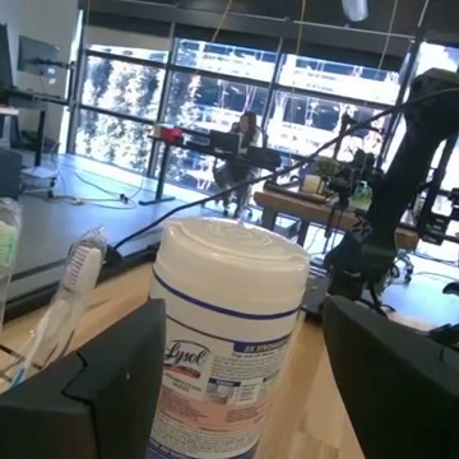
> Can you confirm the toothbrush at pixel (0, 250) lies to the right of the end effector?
no
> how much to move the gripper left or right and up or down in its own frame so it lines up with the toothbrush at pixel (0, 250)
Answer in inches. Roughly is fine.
left: 6 in, down: 2 in
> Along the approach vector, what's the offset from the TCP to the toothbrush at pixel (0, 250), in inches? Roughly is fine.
approx. 7 in
